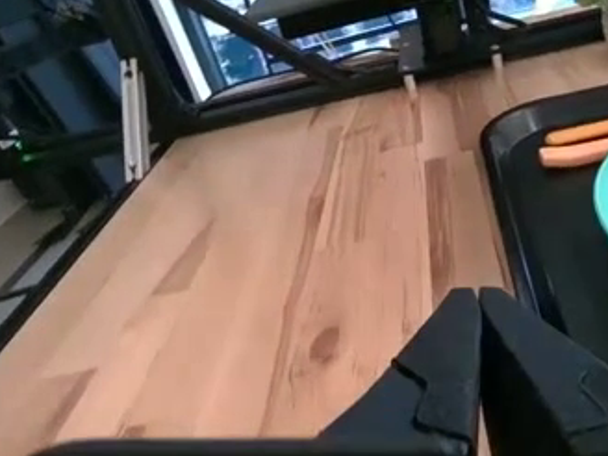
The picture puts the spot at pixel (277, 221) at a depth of five hundred twenty-seven millimetres.
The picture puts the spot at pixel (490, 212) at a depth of four hundred twenty-six millimetres.
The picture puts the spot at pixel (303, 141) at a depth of six hundred seventy millimetres.
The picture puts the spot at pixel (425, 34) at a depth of seven hundred six millimetres.
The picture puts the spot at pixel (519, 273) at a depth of three hundred thirty millimetres.
